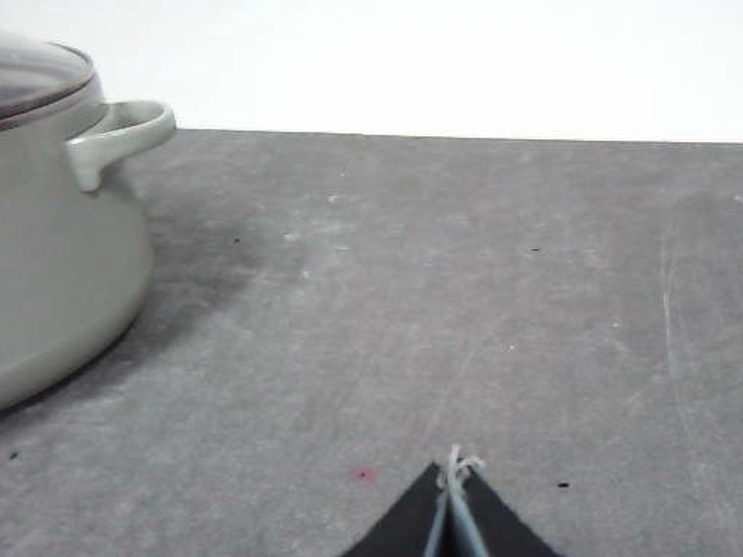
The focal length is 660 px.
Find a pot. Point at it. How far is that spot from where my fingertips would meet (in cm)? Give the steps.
Where the fingertips would meet: pixel (455, 477), depth: about 13.4 cm
Pot: pixel (65, 245), depth: about 30.0 cm
Ahead = object depth - fingertip depth = 30.0 - 13.4 = 16.6 cm
Right of the fingertips: about -17.6 cm
Down from the fingertips: about -7.3 cm
Total distance = sqrt(ahead^2 + right^2 + down^2) = sqrt(16.6^2 + (-17.6)^2 + (-7.3)^2) = 25.3 cm
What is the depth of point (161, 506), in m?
0.272
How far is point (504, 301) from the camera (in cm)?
41.9
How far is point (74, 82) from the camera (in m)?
0.312
